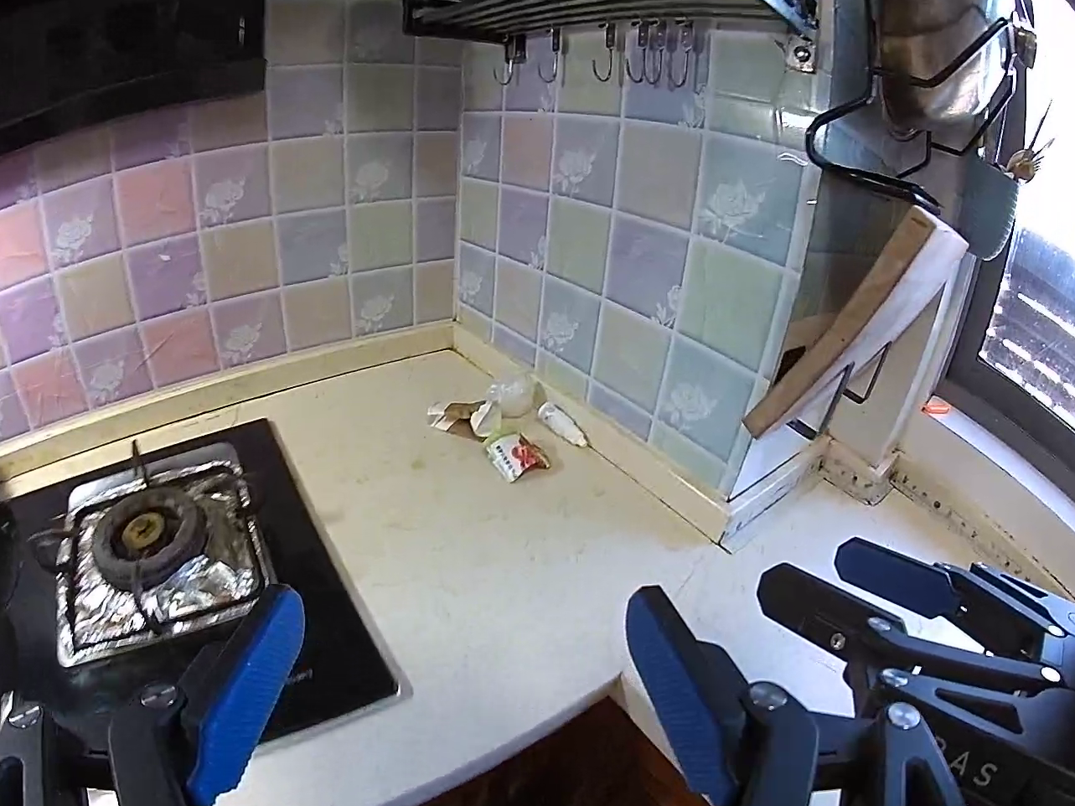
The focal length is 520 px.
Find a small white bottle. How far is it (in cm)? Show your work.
Location: (563, 424)
Edges: (539, 405), (589, 446)
Apparent size = √((589 - 539)² + (446 - 405)²) = 65 px
True size ≈ 8.2 cm
Depth = focal length × true size / apparent size = 520 × 8.2 / 65 = 65.6 cm
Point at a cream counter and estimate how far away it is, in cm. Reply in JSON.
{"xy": [524, 575], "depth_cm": 45.3}
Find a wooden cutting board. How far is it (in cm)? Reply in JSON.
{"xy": [859, 340], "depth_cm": 29.2}
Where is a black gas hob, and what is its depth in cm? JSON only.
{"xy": [180, 558], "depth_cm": 39.8}
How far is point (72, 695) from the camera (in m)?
0.295
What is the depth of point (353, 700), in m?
0.339
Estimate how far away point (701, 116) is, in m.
0.354
